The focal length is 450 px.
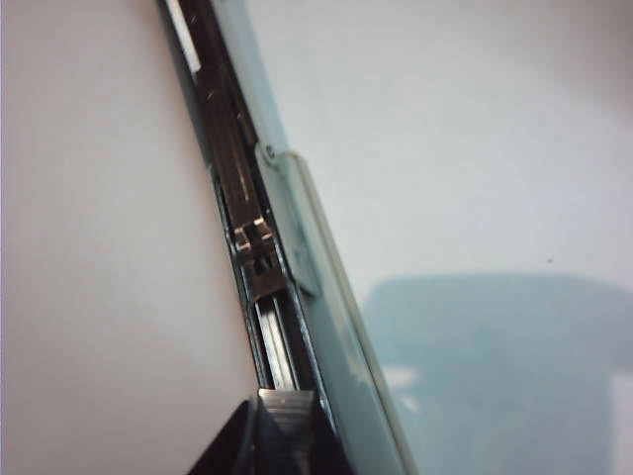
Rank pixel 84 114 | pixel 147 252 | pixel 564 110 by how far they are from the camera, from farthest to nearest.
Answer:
pixel 84 114 > pixel 147 252 > pixel 564 110

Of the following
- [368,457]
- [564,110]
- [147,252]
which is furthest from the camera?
[147,252]

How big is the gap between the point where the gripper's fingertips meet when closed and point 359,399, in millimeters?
40

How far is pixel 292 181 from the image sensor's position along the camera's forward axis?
0.541 ft

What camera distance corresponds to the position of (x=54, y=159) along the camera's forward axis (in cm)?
20.9

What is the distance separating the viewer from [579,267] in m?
0.131

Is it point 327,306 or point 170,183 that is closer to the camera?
point 327,306

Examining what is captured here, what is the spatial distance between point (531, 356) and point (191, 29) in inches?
6.38

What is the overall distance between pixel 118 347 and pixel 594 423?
0.508 ft

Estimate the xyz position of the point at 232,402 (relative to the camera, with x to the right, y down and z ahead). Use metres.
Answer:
(-0.029, 0.054, 0.148)

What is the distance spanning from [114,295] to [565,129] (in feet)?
0.561

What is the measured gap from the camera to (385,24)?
17.9 centimetres

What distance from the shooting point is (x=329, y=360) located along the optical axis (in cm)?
13.2

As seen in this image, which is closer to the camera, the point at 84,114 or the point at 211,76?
the point at 211,76

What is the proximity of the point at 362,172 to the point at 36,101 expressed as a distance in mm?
177

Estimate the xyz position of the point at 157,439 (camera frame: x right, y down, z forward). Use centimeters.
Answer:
(-5.5, 6.8, 15.1)

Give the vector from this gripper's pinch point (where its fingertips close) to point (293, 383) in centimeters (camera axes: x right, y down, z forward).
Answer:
(0.1, 0.1, 2.1)

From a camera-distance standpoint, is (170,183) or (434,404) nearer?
(434,404)

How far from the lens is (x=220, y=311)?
0.160 meters

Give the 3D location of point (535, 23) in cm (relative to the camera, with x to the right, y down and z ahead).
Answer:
(7.6, -7.5, 16.0)

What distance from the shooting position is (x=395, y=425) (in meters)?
0.130

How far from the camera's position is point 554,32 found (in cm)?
15.7

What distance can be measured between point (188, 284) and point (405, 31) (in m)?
0.127

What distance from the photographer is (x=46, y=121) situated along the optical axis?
8.65 inches

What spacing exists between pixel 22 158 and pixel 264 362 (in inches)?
6.87

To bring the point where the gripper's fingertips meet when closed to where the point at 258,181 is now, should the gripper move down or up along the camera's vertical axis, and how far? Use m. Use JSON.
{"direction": "up", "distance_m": 0.054}

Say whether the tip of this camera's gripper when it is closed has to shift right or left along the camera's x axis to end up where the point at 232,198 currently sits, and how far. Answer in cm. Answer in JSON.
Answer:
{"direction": "left", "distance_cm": 1.9}
